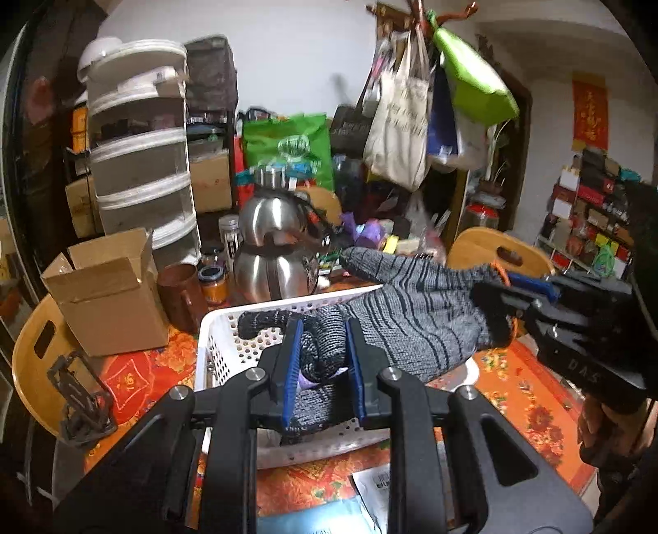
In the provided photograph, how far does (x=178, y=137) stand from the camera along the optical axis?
423mm

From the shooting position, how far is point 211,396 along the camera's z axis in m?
0.070

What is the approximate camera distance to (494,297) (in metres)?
0.150

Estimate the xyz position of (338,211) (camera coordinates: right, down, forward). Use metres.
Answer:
(0.067, -0.202, 1.049)

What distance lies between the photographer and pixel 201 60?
0.637m

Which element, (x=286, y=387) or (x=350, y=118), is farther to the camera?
(x=350, y=118)

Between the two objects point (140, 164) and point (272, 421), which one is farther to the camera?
point (140, 164)

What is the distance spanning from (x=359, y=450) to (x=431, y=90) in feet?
3.085

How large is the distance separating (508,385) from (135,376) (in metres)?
0.701

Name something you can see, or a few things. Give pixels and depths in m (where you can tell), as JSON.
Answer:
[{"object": "grey knitted glove", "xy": [415, 325], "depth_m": 0.149}, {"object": "white perforated basket", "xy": [230, 341], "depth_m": 0.335}, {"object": "cardboard box", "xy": [106, 287], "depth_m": 0.288}, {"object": "brown cup", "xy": [181, 296], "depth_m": 0.409}, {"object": "basket stand steel kettles", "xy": [275, 255], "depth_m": 0.426}, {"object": "orange-red floral cloth", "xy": [531, 394]}]

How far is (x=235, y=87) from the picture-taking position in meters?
0.808

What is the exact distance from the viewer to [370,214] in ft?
3.777

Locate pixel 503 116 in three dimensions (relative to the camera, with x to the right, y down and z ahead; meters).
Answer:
(0.592, -0.467, 0.566)

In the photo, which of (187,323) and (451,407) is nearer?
(451,407)

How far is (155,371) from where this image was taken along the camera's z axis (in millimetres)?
365

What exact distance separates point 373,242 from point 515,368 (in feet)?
1.555

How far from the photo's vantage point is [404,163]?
782 millimetres

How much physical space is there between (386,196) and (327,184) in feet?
0.884
